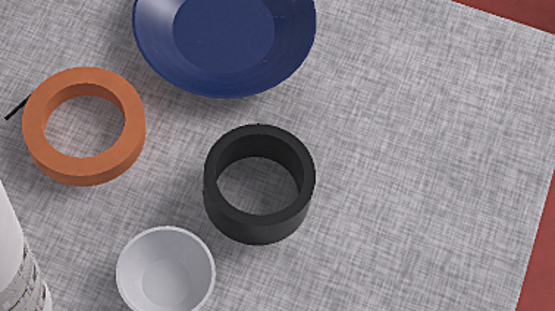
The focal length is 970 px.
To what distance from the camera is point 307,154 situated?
84.4 centimetres

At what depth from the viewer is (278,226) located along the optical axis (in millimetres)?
821

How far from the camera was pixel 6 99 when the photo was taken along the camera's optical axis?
0.897 metres

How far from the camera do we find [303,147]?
2.778 feet

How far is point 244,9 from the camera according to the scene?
0.955 meters

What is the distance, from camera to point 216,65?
92.5 centimetres

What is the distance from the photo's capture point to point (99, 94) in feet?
2.955

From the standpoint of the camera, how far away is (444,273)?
0.859m

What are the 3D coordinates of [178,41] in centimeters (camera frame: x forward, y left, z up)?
(93.3, 9.6, 11.0)

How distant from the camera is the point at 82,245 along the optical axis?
2.762 feet

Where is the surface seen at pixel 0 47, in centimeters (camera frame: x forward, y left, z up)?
(92.0, 26.7, 10.4)
